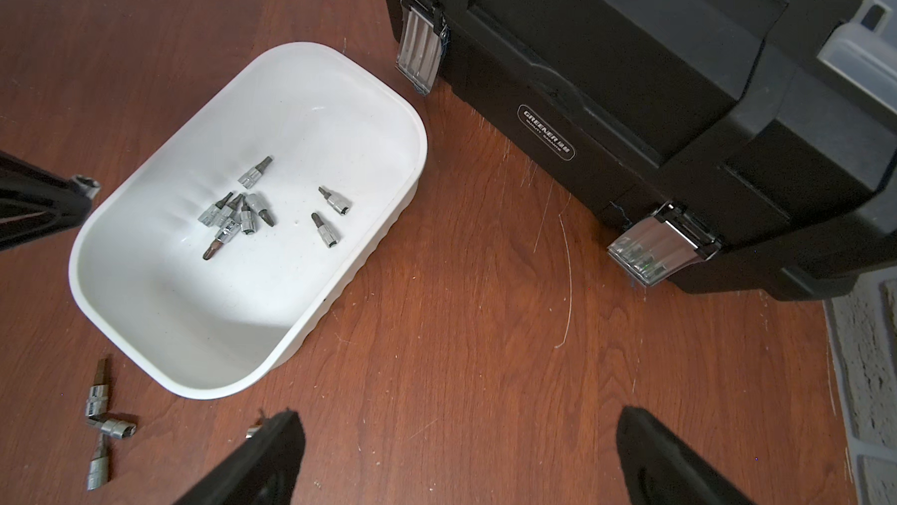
Going by the photo, to move the big black toolbox near column 636, row 59 to where the white storage box near column 207, row 323 is, would you go right or left?

left

With respect to the picture, does the white storage box near column 207, row 323 head down or up to reach the big black toolbox near column 636, row 59?

up

Does moving the white storage box near column 207, row 323 to where the big black toolbox near column 636, row 59 is mean moving it farther from the camera or closer to the camera?

closer

